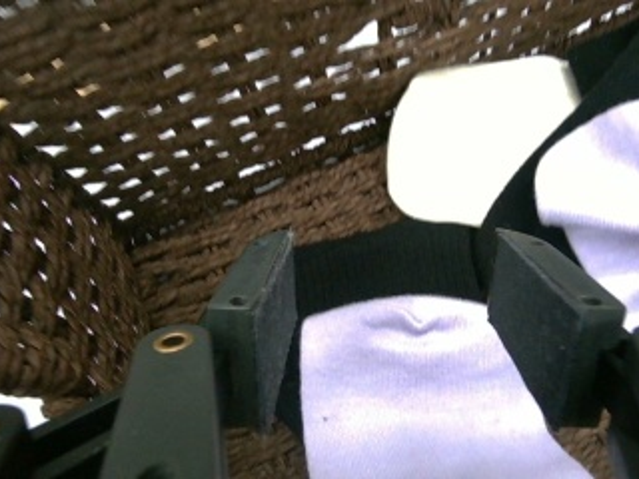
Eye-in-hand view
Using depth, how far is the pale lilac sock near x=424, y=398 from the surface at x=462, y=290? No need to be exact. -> 5 cm
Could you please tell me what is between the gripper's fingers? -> Pale lilac fabric with a black band.
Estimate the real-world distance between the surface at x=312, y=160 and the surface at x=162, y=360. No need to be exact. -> 15 cm
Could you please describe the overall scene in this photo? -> The view looks down into a brown woven wicker container, with dark gripper fingers reaching in from the lower part of the photo. Inside are pale lilac knitted fabric items with black bands and a smooth cream-coloured piece with rounded corners. Bright light shows through the gaps in the weave.
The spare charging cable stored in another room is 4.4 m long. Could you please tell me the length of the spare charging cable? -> The spare charging cable is 4.4 m long.
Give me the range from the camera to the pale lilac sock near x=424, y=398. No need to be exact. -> 14 cm
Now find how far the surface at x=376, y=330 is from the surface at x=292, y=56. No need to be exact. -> 10 cm
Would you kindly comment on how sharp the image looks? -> Somewhat soft and grainy.
